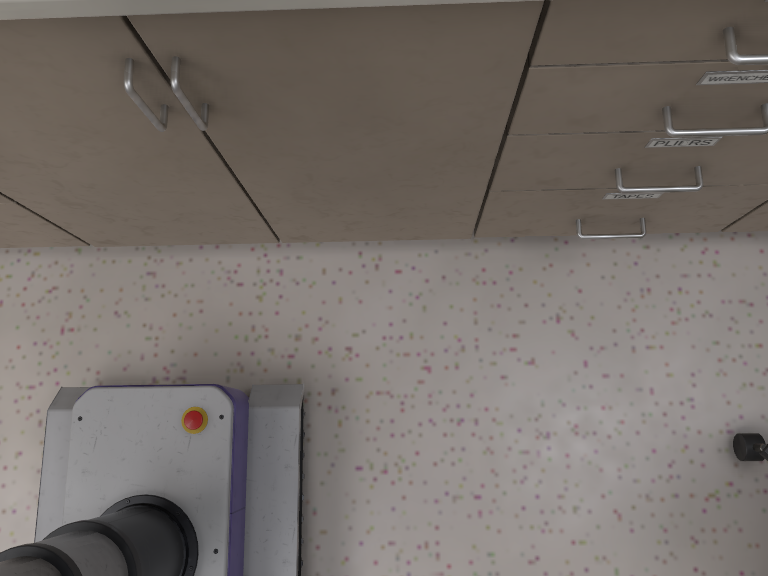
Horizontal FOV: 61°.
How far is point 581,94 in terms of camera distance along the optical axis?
2.539 ft

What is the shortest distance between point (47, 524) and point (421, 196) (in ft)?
3.08

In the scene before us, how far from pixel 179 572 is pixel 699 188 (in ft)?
3.38

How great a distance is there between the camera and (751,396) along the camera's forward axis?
1.36 m

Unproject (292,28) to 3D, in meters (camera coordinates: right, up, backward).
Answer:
(-0.090, 0.255, -0.641)

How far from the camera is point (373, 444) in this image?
1.37 m

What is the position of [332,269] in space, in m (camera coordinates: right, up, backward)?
(-0.115, 0.041, -1.459)

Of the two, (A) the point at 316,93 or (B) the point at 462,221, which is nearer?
(A) the point at 316,93

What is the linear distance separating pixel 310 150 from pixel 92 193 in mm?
409

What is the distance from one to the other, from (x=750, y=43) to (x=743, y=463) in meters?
0.97

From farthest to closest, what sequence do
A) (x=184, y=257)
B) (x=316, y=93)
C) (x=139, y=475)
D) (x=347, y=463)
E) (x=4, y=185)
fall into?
(x=184, y=257) → (x=347, y=463) → (x=139, y=475) → (x=4, y=185) → (x=316, y=93)

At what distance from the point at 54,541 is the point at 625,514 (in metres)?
1.04

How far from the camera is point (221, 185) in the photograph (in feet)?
3.43

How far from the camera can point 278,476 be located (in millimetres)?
1241

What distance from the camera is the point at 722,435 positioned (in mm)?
1348

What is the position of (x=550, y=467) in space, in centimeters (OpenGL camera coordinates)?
(34.4, -37.1, -134.9)

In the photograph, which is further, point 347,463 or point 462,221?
point 347,463

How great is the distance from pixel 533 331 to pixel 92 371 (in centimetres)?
96.8

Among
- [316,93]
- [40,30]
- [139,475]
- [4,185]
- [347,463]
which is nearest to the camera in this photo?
[40,30]

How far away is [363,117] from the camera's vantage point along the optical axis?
0.82 m

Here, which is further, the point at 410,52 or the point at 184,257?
the point at 184,257

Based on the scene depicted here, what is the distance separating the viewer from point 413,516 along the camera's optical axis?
1.34 meters

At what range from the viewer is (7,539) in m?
1.36
